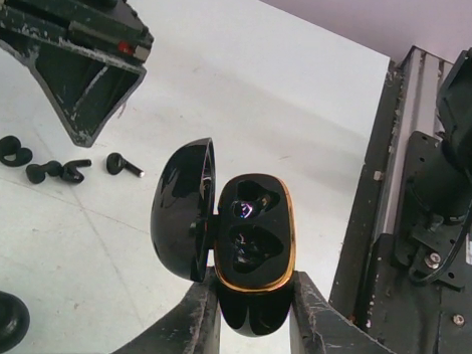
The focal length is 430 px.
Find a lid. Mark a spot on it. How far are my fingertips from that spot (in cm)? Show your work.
Where the fingertips would meet: at (260, 279), depth: about 14.9 cm
Lid: at (183, 204), depth: about 11.4 cm
Ahead = object depth - fingertip depth = 11.4 - 14.9 = -3.5 cm
Right of the fingertips: about -2.0 cm
Down from the fingertips: about -2.4 cm
Total distance = sqrt(ahead^2 + right^2 + down^2) = sqrt((-3.5)^2 + (-2.0)^2 + (-2.4)^2) = 4.7 cm
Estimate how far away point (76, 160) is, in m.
0.36
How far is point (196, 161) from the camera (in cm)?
12.3
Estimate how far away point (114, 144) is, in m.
0.38
